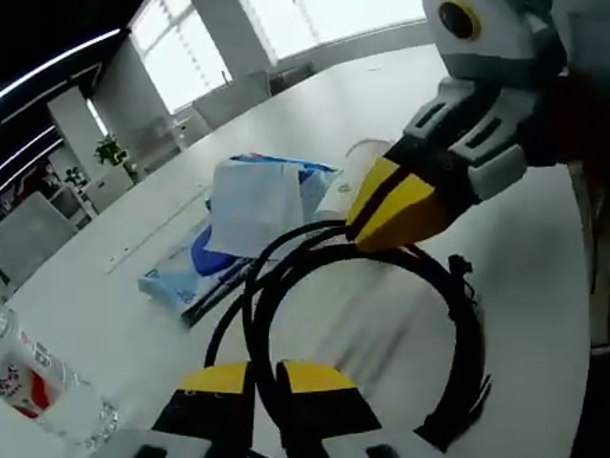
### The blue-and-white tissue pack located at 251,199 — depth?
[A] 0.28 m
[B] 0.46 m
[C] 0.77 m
[A] 0.28 m

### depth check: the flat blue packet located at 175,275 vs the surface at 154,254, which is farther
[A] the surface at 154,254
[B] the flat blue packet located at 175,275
[A] the surface at 154,254

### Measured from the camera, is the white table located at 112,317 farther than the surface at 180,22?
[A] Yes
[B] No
[B] No

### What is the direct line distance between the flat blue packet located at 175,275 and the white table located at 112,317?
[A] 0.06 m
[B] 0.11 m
[B] 0.11 m

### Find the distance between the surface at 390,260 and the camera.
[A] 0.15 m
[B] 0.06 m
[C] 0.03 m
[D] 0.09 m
[A] 0.15 m

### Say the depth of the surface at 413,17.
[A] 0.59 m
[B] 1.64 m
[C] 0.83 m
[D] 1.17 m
[B] 1.64 m

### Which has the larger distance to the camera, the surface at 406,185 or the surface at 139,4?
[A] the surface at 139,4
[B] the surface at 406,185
[A] the surface at 139,4

